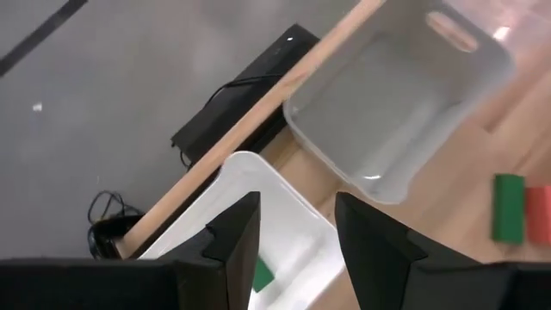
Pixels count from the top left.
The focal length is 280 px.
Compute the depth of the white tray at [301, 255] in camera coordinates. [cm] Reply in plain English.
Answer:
The depth of the white tray at [301, 255] is 30.7 cm.
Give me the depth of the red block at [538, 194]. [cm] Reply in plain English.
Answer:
The camera sees the red block at [538, 194] at a depth of 29.3 cm.
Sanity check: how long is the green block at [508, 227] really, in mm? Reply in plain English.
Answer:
A ruler laid along the green block at [508, 227] would read about 73 mm.
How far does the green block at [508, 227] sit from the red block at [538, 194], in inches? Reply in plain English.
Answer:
The green block at [508, 227] lies at a distance from the red block at [538, 194] of about 1.9 in.
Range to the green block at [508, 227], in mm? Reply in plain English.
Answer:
The range from the camera to the green block at [508, 227] is 294 mm.
